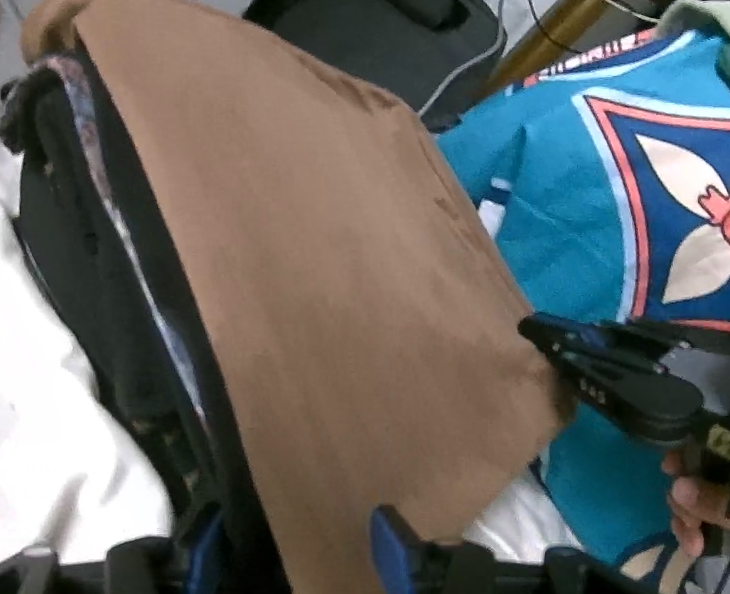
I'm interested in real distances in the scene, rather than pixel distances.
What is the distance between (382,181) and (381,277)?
7.3cm

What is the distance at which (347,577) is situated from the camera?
14.2 cm

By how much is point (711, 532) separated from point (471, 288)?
0.663 ft

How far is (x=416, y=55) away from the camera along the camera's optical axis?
657 mm

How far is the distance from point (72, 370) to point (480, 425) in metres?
0.18

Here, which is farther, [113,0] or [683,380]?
[683,380]

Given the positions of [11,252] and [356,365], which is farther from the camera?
[11,252]

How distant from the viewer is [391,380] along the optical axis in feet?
0.61

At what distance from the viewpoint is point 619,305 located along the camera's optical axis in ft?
1.03

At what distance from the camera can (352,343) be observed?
176 mm

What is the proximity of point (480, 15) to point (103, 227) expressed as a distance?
2.280 feet

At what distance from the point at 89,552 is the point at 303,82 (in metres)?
0.24

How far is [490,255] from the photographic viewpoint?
0.34 metres

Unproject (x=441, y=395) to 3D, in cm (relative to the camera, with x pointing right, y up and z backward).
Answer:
(3.1, -3.9, -20.8)

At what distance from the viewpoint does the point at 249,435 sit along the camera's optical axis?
134 mm

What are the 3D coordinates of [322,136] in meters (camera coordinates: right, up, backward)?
(-0.017, 0.072, -0.227)

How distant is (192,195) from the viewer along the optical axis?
0.15 m

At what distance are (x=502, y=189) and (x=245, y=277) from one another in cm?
23.9

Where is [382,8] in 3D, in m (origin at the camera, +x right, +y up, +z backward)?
(0.032, 0.371, -0.601)

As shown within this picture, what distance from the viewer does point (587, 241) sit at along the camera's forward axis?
0.32 metres

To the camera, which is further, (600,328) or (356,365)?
(600,328)

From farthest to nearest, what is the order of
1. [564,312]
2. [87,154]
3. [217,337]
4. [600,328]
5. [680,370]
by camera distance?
[564,312] → [600,328] → [680,370] → [87,154] → [217,337]

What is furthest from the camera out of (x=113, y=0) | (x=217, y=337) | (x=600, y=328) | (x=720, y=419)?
(x=600, y=328)
